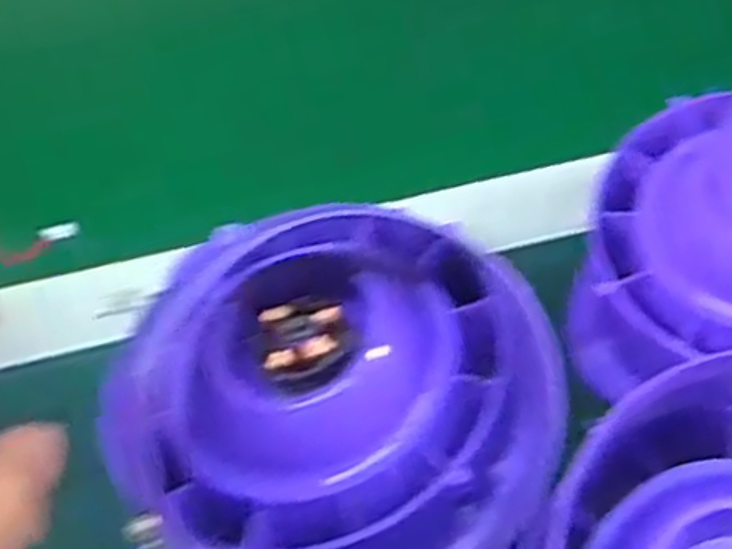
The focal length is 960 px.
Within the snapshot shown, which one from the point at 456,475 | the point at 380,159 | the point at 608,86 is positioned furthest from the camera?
the point at 380,159

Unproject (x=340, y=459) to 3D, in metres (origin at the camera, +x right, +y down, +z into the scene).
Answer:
(-0.006, 0.057, 0.316)

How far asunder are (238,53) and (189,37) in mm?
37

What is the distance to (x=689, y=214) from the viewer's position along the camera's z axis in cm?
32.3

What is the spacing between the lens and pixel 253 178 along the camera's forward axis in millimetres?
833

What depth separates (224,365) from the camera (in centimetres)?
33.0

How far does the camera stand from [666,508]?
0.271 m

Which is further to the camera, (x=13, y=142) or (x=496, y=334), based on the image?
(x=13, y=142)

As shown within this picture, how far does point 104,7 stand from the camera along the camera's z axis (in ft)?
2.575

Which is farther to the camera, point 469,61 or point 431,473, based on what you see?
point 469,61

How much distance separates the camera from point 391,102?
0.813 metres

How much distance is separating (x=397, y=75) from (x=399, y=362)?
521mm

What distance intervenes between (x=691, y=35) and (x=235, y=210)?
394 mm

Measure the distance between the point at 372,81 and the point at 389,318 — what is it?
51.6cm

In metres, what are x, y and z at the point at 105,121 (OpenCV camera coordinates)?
(-0.191, -0.120, 0.805)

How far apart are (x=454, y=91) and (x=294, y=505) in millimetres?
542

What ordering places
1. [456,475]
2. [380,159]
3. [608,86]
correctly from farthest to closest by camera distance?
1. [380,159]
2. [608,86]
3. [456,475]

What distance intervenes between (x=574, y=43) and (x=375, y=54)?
165 mm

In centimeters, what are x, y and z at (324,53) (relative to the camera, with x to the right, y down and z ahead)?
(-3.2, -18.2, 81.0)

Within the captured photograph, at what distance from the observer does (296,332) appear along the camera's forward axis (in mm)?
323

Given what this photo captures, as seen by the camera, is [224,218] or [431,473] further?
[224,218]

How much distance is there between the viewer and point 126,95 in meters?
0.806

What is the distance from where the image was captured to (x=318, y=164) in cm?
83.1
